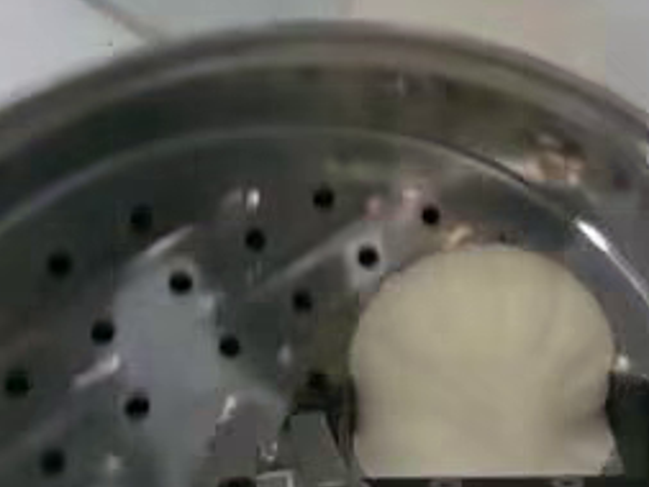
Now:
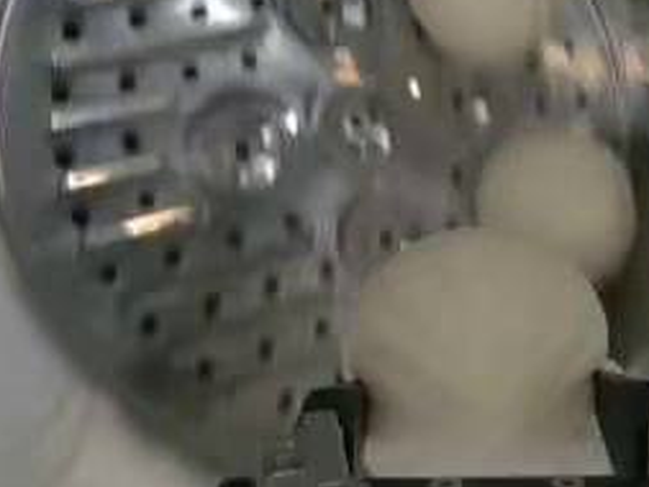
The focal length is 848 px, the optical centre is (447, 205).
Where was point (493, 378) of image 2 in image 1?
moved
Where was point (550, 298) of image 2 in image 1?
moved
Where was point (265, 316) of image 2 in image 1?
out of view
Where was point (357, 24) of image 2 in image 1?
hidden
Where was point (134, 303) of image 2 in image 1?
out of view
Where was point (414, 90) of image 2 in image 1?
out of view
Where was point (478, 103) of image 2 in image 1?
out of view
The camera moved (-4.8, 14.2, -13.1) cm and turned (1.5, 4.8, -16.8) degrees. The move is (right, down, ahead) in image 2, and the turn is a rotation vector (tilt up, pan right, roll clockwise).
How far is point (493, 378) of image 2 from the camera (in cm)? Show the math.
Same point in image 1: it moved, so can't triangulate
Estimated depth ≈ 22.4 cm
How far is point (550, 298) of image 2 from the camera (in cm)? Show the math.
Same point in image 1: it moved, so can't triangulate
Estimated depth ≈ 23.3 cm
